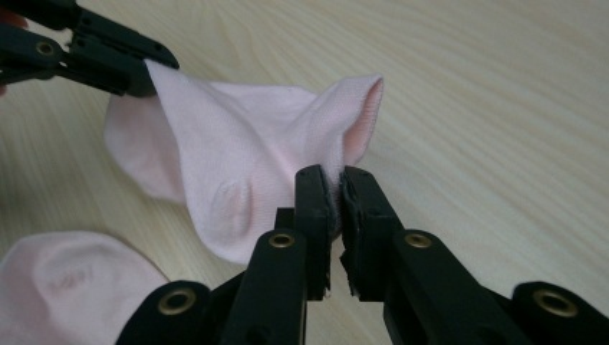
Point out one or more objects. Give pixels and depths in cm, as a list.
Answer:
- sock [244,166]: 9.7 cm

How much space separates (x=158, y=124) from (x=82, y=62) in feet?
0.139

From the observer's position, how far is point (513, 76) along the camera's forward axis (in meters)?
0.192

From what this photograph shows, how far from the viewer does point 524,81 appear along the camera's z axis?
190 millimetres

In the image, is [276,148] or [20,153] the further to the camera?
[20,153]

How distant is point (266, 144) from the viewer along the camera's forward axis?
10.7cm

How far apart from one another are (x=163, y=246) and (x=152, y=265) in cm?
1.1

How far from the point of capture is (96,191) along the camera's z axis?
0.650ft

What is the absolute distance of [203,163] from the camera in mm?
100

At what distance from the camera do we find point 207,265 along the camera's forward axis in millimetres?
170

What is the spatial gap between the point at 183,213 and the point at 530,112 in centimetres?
21.2

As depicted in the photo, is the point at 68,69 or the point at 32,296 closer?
the point at 68,69

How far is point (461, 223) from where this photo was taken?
16.1 cm

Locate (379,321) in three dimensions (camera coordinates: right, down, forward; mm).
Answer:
(36, 70, 147)

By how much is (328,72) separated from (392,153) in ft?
0.241

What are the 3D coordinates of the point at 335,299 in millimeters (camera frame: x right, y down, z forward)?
(16, 62, 154)

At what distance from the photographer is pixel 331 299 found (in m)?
0.154

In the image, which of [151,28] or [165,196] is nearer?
[165,196]
